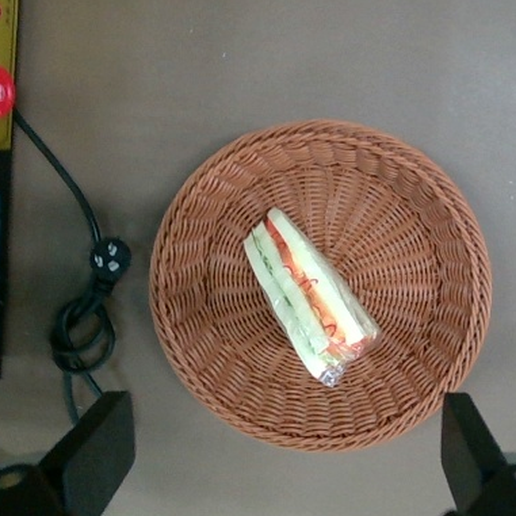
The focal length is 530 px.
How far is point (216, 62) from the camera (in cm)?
47.2
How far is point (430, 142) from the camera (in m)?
0.477
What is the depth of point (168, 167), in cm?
48.9
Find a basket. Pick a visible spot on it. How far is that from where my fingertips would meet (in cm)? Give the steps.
Where the fingertips would meet: at (292, 400), depth ≈ 16.3 cm
Basket: at (379, 210), depth ≈ 47.2 cm
Ahead = object depth − fingertip depth = 47.2 − 16.3 = 30.9 cm
Right of the fingertips ≈ 5.6 cm
Down from the fingertips ≈ -7.2 cm
Straight-line distance = √(ahead² + right² + down²) = √(30.9² + 5.6² + (-7.2)²) = 32.2 cm
